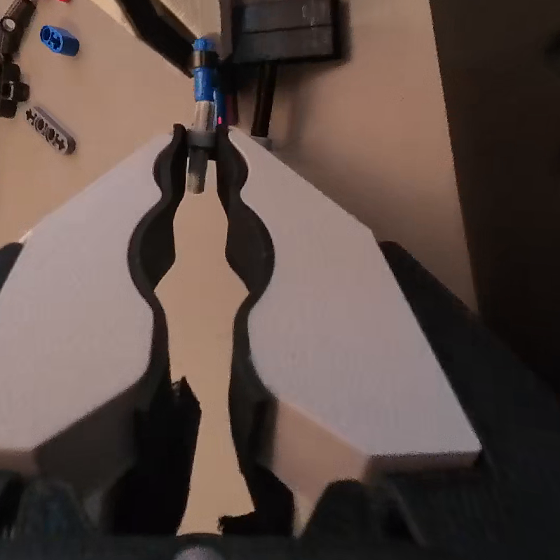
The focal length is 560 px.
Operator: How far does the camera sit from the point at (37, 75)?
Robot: It's 209 mm away.
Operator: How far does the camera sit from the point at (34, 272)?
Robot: It's 84 mm away.
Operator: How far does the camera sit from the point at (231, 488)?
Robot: It's 188 mm away.
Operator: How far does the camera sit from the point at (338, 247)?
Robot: It's 96 mm away.
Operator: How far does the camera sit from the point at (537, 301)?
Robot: It's 121 mm away.
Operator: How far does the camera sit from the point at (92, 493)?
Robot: It's 75 mm away.
